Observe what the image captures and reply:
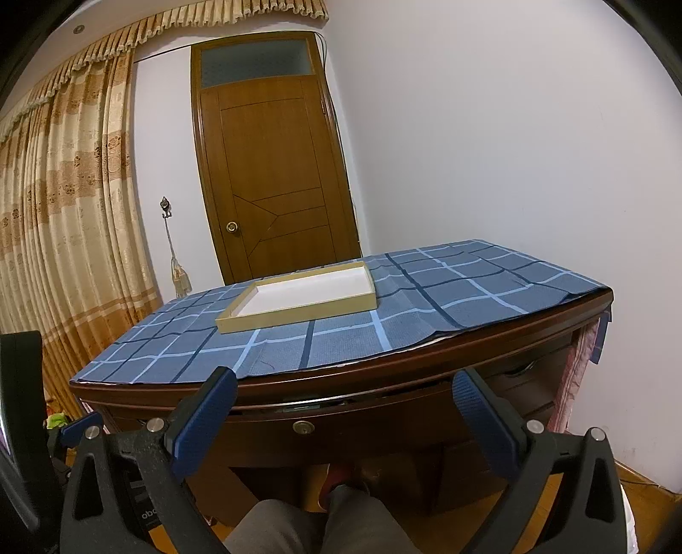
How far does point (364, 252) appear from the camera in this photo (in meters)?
1.77

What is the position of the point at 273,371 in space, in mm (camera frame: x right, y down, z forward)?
(-91, 100, 315)

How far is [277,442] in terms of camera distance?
12.71 inches

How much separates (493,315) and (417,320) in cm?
11.6

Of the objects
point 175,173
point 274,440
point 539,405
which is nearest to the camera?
point 274,440

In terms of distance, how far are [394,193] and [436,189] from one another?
348mm

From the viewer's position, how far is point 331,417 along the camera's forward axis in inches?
12.18

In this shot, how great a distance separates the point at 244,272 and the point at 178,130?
101.2cm

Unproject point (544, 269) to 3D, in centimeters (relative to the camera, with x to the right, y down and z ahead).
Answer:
(43.7, -5.2, 44.8)

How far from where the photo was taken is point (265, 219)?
1.47 m

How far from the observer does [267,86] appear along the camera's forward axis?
123.0 cm

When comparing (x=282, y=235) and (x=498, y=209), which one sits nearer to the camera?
(x=498, y=209)

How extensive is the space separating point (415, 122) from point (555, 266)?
0.80 m

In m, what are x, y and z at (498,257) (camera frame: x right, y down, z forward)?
(0.401, -0.094, 0.593)

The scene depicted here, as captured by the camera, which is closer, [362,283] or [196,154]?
[362,283]

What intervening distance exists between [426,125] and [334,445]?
106.5 centimetres

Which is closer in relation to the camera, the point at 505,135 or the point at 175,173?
the point at 505,135

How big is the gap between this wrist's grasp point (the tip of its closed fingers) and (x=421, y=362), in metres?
0.21

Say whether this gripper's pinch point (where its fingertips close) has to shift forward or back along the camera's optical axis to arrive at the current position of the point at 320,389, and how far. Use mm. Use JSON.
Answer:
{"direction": "forward", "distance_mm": 181}

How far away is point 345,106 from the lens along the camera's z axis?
4.562ft

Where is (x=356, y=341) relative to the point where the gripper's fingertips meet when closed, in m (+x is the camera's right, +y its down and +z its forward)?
(0.015, 0.030, 0.224)

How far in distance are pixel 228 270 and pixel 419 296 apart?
1302 mm

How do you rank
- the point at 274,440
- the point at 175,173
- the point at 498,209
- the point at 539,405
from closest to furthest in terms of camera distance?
the point at 274,440 < the point at 539,405 < the point at 498,209 < the point at 175,173

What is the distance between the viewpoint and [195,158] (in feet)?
3.96

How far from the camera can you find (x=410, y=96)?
83.8 centimetres

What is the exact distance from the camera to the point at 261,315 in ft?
1.49

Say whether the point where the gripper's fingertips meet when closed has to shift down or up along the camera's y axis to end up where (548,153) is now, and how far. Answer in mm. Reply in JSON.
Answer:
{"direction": "up", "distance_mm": 387}
